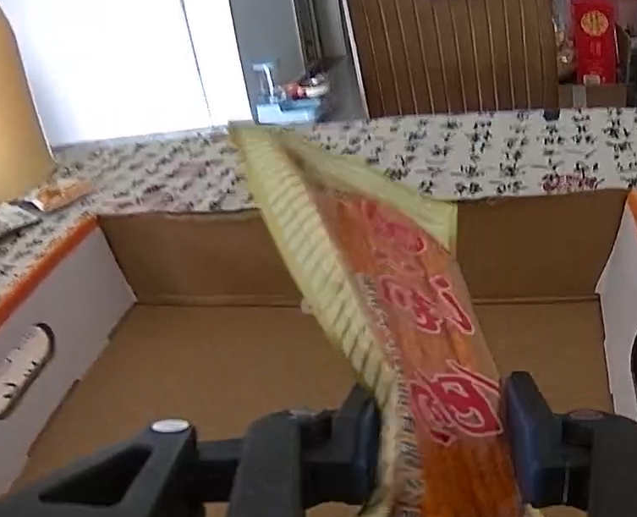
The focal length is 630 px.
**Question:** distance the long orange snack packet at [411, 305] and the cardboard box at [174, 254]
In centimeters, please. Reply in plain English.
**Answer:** The actual distance between the long orange snack packet at [411, 305] and the cardboard box at [174, 254] is close to 27.7cm.

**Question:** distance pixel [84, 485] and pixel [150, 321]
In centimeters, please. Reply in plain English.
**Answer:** The actual distance between pixel [84, 485] and pixel [150, 321] is close to 32.6cm.

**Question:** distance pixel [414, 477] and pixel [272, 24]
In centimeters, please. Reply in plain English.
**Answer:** The actual distance between pixel [414, 477] and pixel [272, 24] is close to 323.5cm.

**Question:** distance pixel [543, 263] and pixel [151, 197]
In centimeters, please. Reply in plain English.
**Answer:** The actual distance between pixel [543, 263] and pixel [151, 197] is close to 39.2cm.

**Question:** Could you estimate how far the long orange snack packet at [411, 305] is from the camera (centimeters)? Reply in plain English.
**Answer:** Looking through the camera, the long orange snack packet at [411, 305] is about 13.1cm away.

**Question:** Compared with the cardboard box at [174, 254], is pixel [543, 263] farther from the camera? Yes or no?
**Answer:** No

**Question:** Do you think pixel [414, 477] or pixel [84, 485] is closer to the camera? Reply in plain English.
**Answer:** Comparing how far pixel [414, 477] and pixel [84, 485] are from the camera, the nearer is pixel [84, 485].

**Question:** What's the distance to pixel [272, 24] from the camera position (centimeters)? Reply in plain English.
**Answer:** Relative to the camera, pixel [272, 24] sits at a depth of 309.0cm.

